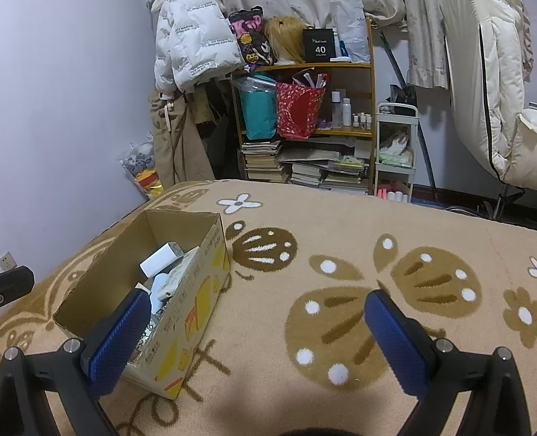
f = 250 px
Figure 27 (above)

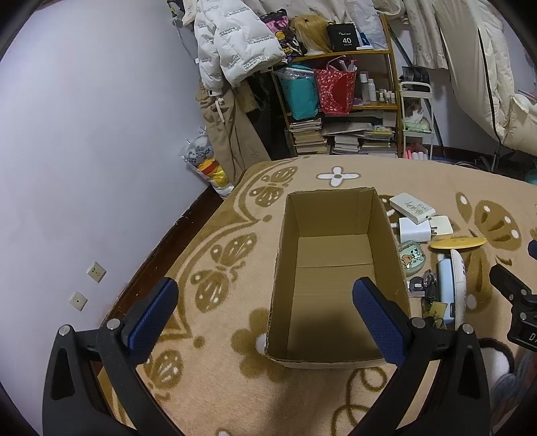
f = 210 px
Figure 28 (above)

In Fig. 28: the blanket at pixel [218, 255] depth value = 0.449 metres
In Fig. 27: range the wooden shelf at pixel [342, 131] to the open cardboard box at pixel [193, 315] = 1.061 metres
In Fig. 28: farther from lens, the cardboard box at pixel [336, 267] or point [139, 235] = point [139, 235]
